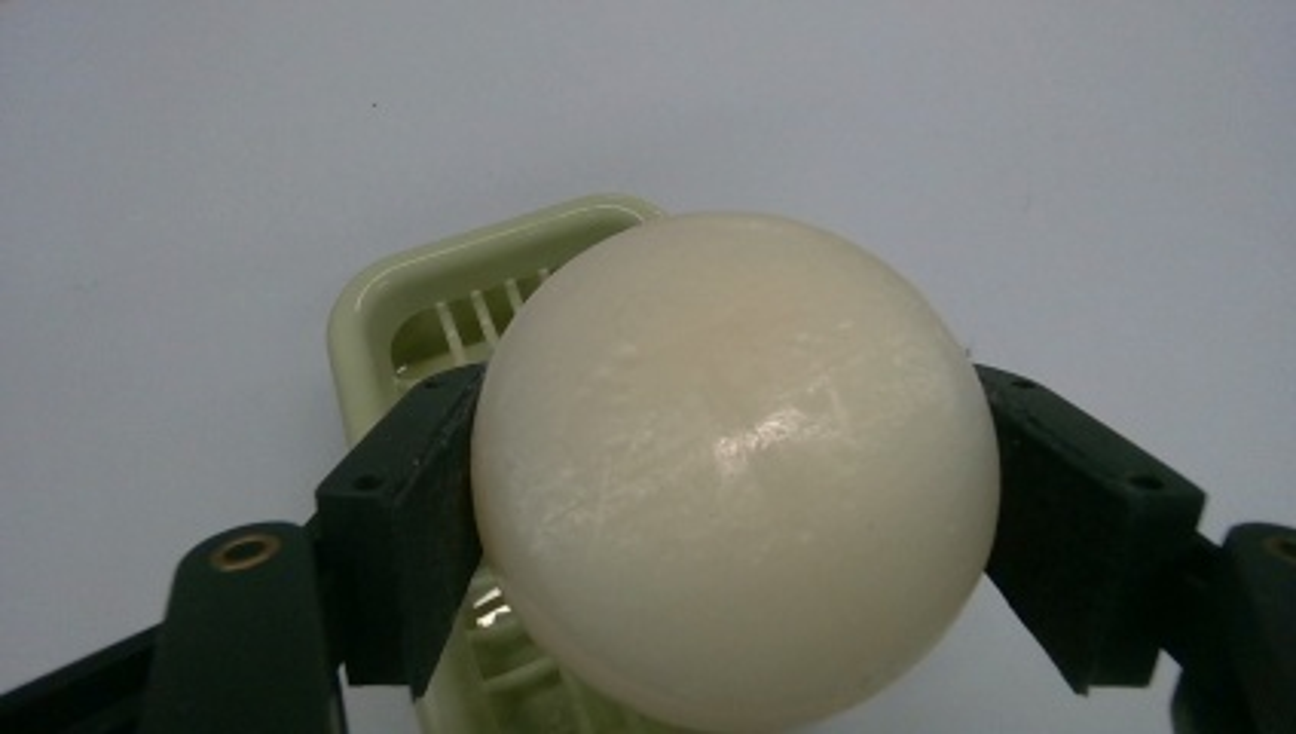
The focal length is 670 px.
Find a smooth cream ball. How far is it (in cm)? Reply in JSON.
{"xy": [735, 457], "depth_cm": 6.9}
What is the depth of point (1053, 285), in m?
0.196
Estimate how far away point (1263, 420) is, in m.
0.179
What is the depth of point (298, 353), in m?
0.177
